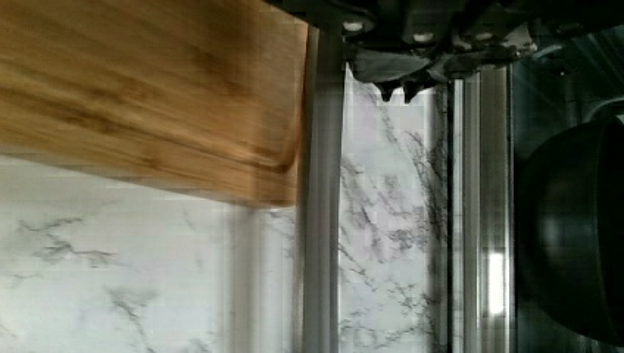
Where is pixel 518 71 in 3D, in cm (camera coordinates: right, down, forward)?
(16.6, -8.3, 37.8)

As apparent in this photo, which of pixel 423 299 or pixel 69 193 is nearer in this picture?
pixel 69 193

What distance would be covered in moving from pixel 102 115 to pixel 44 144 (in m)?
0.020

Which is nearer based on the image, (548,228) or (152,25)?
(152,25)

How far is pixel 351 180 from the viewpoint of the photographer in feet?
0.886

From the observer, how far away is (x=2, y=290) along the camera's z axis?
14.3 cm

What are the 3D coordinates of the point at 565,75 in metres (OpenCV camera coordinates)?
(0.248, -0.097, 0.457)

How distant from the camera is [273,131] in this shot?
0.202 meters

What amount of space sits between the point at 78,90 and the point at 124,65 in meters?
0.018

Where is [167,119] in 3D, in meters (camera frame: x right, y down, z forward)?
(-0.055, -0.019, 0.166)

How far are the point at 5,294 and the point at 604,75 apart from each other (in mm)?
465

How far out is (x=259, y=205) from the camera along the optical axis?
0.673ft

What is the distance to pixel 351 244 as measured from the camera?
0.871 ft

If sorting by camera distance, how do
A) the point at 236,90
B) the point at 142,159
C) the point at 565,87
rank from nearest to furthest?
the point at 142,159
the point at 236,90
the point at 565,87

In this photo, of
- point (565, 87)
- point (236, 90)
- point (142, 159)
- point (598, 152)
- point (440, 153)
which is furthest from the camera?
point (565, 87)

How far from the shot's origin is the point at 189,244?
0.625 ft

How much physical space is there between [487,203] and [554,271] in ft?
0.196

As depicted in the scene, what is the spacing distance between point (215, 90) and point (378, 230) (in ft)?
0.487

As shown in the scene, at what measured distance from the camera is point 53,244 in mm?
154

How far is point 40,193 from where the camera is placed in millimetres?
152

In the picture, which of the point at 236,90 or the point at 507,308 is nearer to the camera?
the point at 236,90

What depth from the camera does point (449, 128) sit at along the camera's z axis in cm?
35.3

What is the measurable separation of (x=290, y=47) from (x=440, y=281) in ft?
0.691
